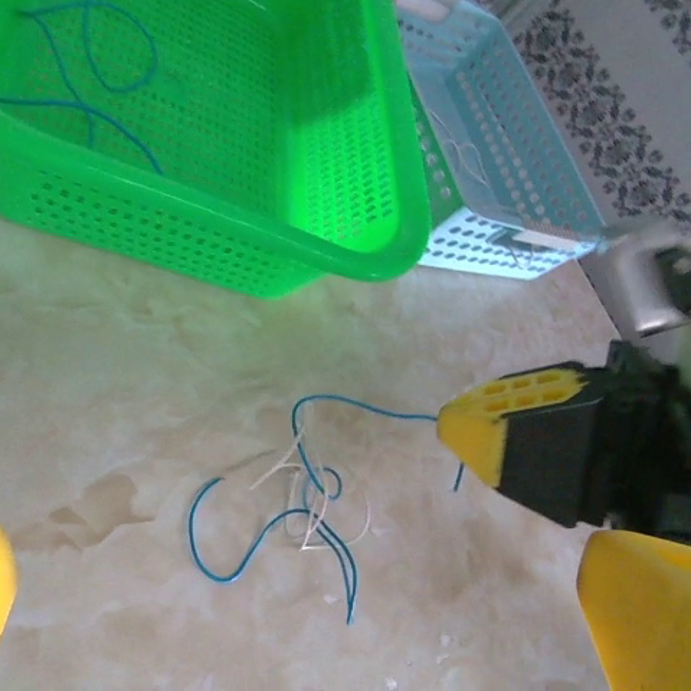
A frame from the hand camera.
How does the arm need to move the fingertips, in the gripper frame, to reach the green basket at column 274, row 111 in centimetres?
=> 1.7 centimeters left, then 4.6 centimeters up, then 41.0 centimeters forward
